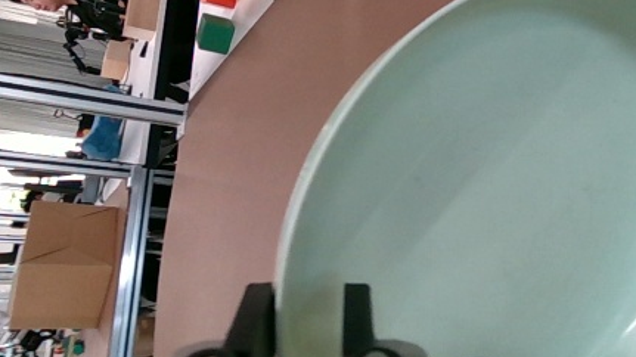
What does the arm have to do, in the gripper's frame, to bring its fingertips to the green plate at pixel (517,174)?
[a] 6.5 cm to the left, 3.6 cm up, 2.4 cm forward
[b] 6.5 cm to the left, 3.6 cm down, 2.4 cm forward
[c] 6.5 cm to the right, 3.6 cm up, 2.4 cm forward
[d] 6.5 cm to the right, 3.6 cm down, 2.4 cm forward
[c] 6.5 cm to the right, 3.6 cm up, 2.4 cm forward
